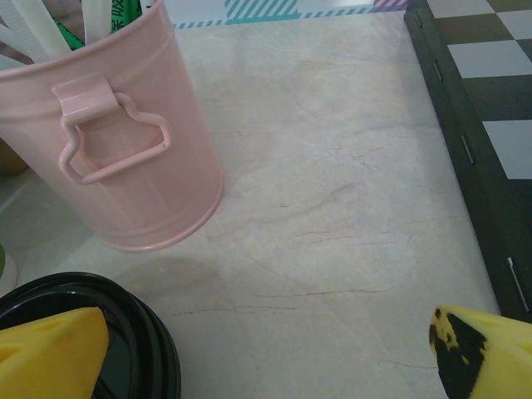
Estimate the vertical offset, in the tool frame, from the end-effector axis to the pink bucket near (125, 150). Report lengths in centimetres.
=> up 3.1 cm
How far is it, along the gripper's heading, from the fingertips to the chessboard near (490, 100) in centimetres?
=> 11.5 cm
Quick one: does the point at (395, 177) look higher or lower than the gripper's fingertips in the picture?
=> higher
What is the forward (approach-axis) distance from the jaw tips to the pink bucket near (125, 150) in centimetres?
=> 6.6 cm
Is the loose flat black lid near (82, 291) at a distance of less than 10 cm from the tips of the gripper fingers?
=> yes
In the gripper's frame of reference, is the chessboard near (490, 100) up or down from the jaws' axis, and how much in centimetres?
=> up 4.4 cm
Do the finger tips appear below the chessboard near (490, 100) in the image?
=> yes
